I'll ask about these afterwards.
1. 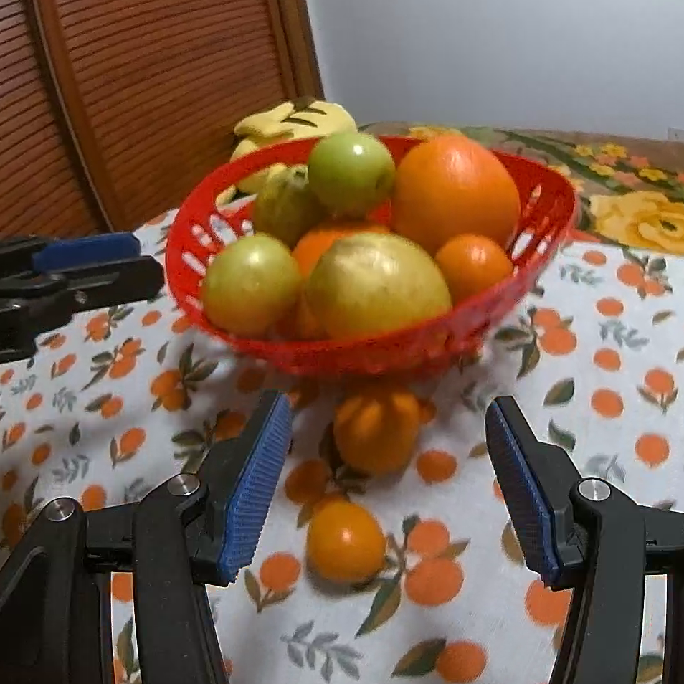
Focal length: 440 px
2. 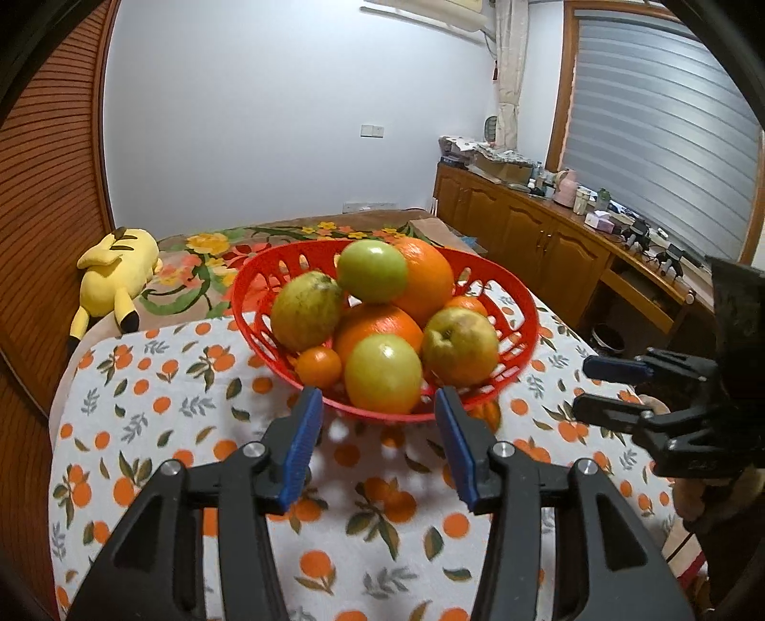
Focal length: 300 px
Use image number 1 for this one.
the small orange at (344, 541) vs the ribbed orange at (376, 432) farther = The ribbed orange
